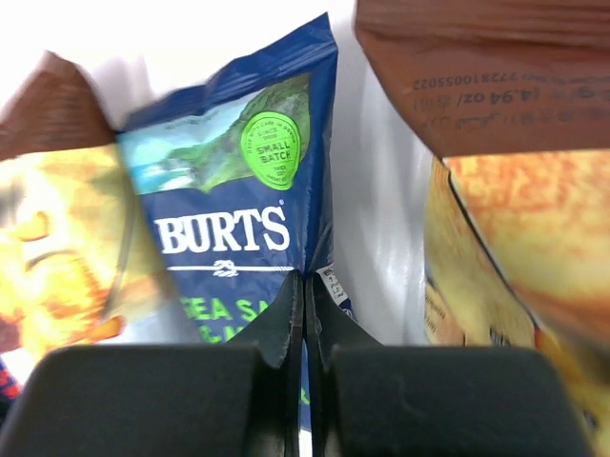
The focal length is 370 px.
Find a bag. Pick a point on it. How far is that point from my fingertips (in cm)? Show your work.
Where the fingertips would meet: pixel (304, 281), depth ≈ 14.9 cm
Bag: pixel (225, 156), depth ≈ 15.4 cm
Forward = object depth − fingertip depth = 15.4 − 14.9 = 0.5 cm
Right of the fingertips ≈ -3.3 cm
Down from the fingertips ≈ -5.1 cm
Straight-line distance = √(forward² + right² + down²) = √(0.5² + (-3.3)² + (-5.1)²) = 6.1 cm
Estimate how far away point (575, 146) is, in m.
0.076
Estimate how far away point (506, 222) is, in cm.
8.4
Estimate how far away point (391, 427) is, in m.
0.030
